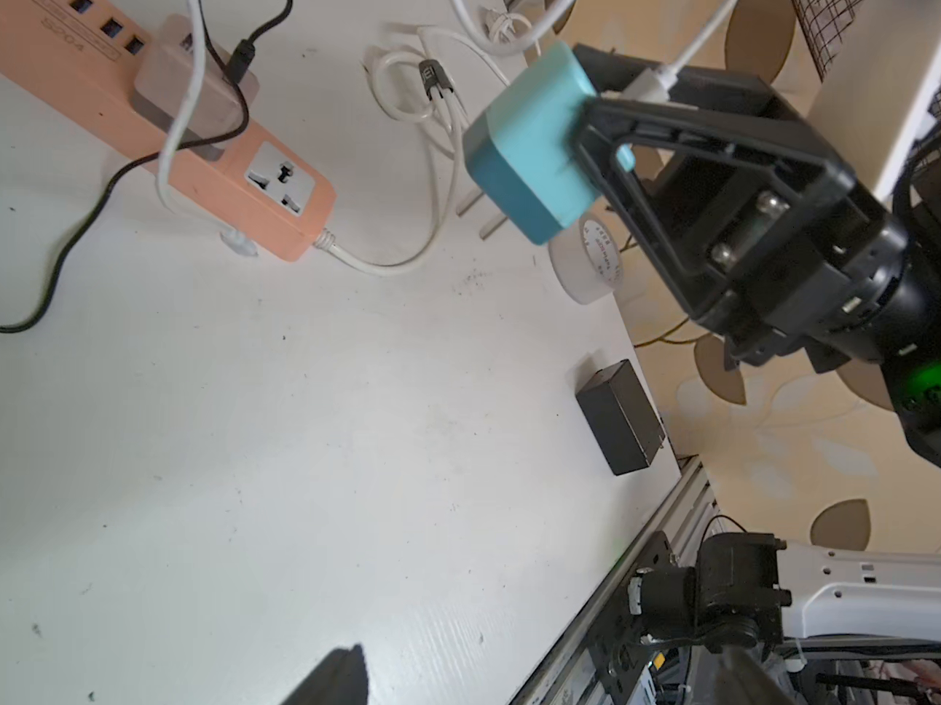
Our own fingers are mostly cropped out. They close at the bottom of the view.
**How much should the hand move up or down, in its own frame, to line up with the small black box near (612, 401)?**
Down by 0.148 m

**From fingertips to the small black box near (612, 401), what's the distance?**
About 0.429 m

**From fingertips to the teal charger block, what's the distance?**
About 0.142 m

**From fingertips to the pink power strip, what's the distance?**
About 0.332 m

